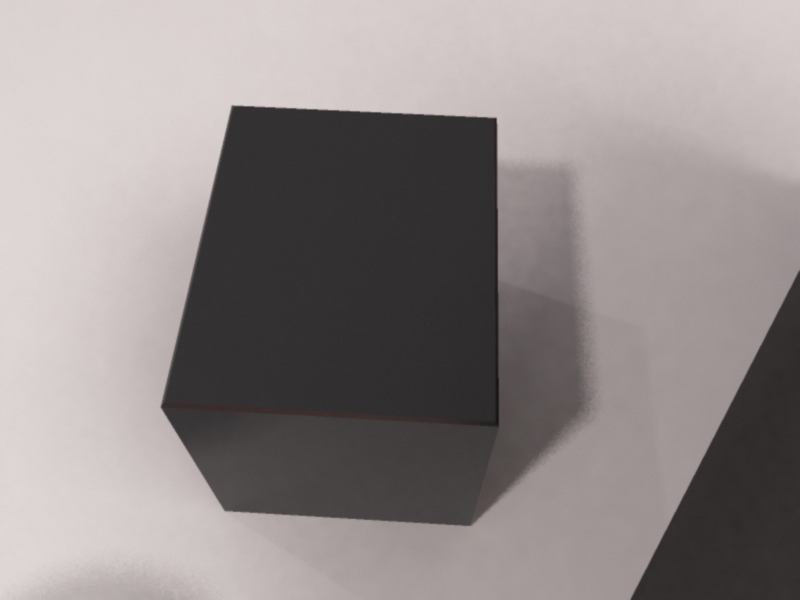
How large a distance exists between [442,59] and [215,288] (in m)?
0.19

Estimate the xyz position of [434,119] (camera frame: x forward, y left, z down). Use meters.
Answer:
(0.213, -0.009, -0.048)

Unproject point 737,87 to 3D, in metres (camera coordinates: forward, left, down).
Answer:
(0.328, -0.139, -0.088)

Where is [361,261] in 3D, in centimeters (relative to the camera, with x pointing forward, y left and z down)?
(18.9, 0.9, -0.9)

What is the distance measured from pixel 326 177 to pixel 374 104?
129mm

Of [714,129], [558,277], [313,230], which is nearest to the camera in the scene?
[313,230]

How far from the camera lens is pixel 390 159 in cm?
20.6

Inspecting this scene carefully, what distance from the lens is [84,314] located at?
270mm

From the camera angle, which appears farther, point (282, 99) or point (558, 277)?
point (282, 99)

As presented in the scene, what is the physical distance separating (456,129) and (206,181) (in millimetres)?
125

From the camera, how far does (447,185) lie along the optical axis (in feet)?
0.66

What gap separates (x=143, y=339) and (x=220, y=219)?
0.09 metres

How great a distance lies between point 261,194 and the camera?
200 mm

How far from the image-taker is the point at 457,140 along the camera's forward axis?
0.687ft

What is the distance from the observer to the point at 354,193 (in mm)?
200

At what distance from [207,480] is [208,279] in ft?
0.19

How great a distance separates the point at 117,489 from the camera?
9.38 inches

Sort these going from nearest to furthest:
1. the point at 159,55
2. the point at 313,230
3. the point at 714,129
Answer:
the point at 313,230 → the point at 714,129 → the point at 159,55

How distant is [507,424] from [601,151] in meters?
0.12

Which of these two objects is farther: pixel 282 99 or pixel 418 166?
pixel 282 99

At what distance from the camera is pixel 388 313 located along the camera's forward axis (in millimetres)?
182

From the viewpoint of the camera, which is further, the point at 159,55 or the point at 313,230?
the point at 159,55

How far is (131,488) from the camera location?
238 millimetres
